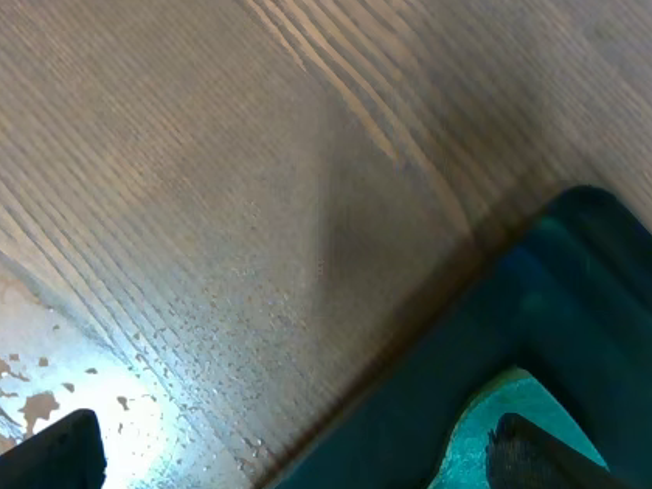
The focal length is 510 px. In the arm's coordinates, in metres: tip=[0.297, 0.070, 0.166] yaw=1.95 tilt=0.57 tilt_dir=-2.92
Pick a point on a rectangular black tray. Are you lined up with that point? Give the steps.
Rectangular black tray: pixel (604, 292)
Going straight down, the gripper lands at: (261, 359)
Gap right in the picture ~ 0.193 m
Gap up in the picture ~ 0.037 m
Picture right, in the arm's axes = (cos(yaw), sin(yaw)) = (cos(1.95), sin(1.95)) = (-0.370, 0.929)
Picture up, in the arm's axes = (-sin(yaw), cos(yaw)) = (-0.929, -0.370)
Move = gap right * picture right + gap up * picture up = 0.193 * (-0.370, 0.929) + 0.037 * (-0.929, -0.370) = (-0.106, 0.166) m
Goal = tip + move = (0.297, 0.070) + (-0.106, 0.166) = (0.191, 0.236) m
Length of the move = sqrt((-0.106)**2 + 0.166**2) = 0.197 m
Lined up (within 0.02 m)? 0.197 >= 0.02, so no
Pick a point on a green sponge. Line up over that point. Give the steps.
Green sponge: pixel (460, 475)
Going straight down, the gripper lands at: (261, 359)
Gap right in the picture ~ 0.098 m
Gap up in the picture ~ -0.055 m
Picture right, in the arm's axes = (cos(yaw), sin(yaw)) = (cos(1.95), sin(1.95)) = (-0.370, 0.929)
Picture up, in the arm's axes = (-sin(yaw), cos(yaw)) = (-0.929, -0.370)
Move = gap right * picture right + gap up * picture up = 0.098 * (-0.370, 0.929) + (-0.055) * (-0.929, -0.370) = (0.015, 0.111) m
Goal = tip + move = (0.297, 0.070) + (0.015, 0.111) = (0.312, 0.181) m
Length of the move = sqrt(0.015**2 + 0.111**2) = 0.112 m
Already lined up (within 0.02 m)? 0.112 >= 0.02, so no
